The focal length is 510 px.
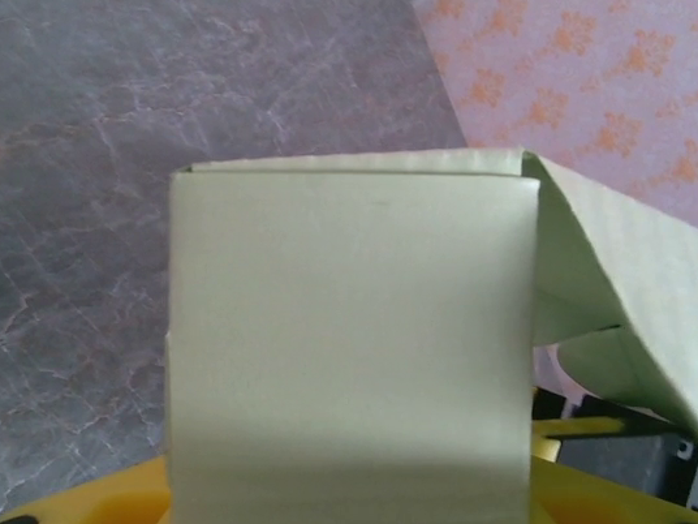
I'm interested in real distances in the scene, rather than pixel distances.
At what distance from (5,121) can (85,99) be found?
1.89 inches

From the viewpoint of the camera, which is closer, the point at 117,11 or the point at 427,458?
the point at 427,458

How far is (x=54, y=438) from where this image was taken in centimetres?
21.9

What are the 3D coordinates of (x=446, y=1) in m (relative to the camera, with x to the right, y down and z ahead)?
(0.141, -0.376, 0.748)

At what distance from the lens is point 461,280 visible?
0.057m

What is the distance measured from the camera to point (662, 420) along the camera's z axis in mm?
173

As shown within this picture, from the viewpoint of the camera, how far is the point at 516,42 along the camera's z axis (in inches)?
26.86

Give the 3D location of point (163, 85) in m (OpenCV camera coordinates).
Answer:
(-0.121, -0.115, 0.336)

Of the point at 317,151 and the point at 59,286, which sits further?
the point at 317,151

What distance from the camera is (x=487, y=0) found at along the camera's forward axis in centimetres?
70.6

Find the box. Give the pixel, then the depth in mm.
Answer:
[353, 378], 56 mm

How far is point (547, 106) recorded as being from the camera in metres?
0.660

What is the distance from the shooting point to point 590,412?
221 mm

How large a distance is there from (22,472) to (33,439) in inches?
0.52

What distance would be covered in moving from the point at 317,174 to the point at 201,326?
20 millimetres

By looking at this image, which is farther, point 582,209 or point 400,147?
point 400,147

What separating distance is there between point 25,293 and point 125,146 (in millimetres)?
107

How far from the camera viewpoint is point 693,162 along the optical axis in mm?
561
